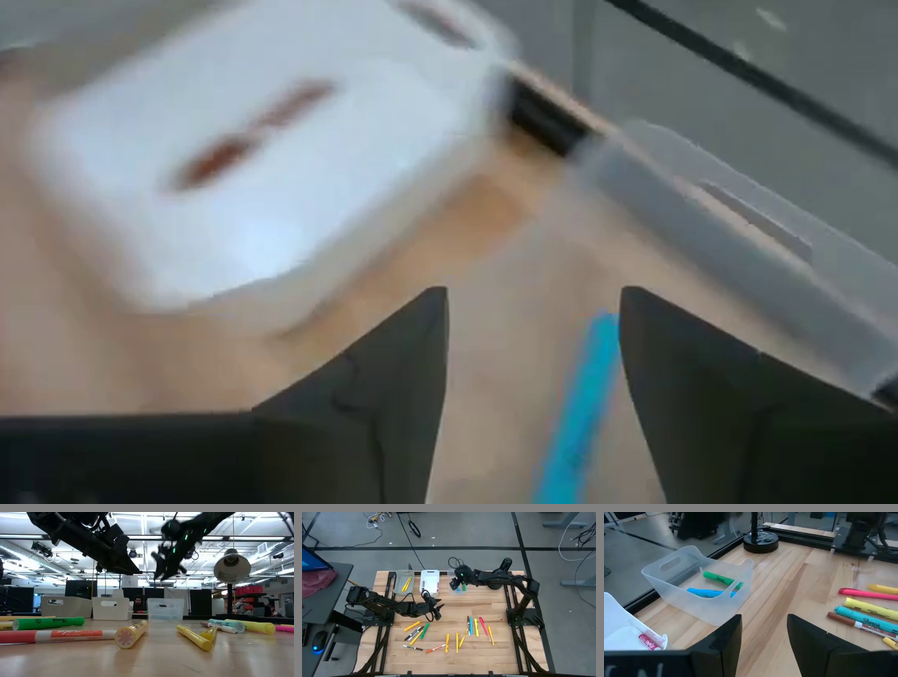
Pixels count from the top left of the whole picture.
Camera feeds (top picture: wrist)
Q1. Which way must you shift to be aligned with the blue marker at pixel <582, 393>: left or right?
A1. Right.

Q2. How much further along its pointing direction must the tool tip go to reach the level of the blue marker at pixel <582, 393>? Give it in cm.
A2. About 10.2 cm.

